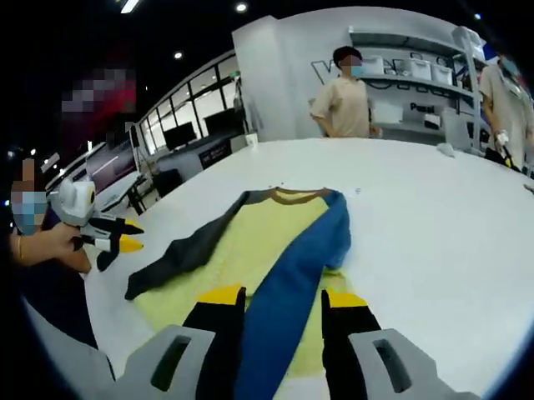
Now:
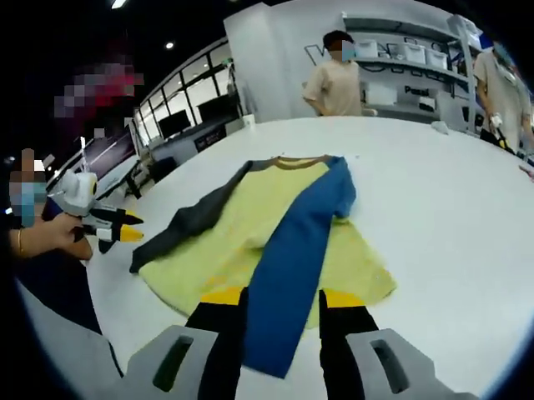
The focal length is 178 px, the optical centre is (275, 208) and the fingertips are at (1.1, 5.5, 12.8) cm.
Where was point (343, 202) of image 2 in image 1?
[336, 252]
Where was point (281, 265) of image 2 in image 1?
[267, 317]
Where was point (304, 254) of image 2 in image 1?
[290, 307]
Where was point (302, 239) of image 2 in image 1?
[290, 292]
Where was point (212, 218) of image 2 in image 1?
[205, 255]
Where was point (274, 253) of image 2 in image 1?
[261, 304]
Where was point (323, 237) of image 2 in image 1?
[312, 289]
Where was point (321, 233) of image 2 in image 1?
[310, 286]
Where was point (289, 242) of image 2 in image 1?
[276, 295]
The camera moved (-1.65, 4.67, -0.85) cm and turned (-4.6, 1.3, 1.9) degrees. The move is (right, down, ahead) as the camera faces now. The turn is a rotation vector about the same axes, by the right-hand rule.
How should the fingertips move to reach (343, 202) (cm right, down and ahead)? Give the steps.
Same point in image 1: (336, 252)
Lens distortion: too large to triangulate
Depth ≈ 23.3 cm
Right of the camera ≈ 9.4 cm
Down from the camera ≈ -0.9 cm
From the fingertips = (right, down, depth) - fingertips = (9.4, -0.9, 23.3) - (1.1, 5.5, 12.8) = (8.3, -6.4, 10.5) cm
Would the fingertips close on that exact spot? no
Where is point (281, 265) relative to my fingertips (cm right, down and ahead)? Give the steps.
Same point in image 1: (267, 317)
Lens distortion: too large to triangulate
Depth ≈ 19.3 cm
Right of the camera ≈ 0.7 cm
Down from the camera ≈ 6.4 cm
From the fingertips = (right, down, depth) - fingertips = (0.7, 6.4, 19.3) - (1.1, 5.5, 12.8) = (-0.4, 0.9, 6.5) cm
Would the fingertips close on that exact spot? no
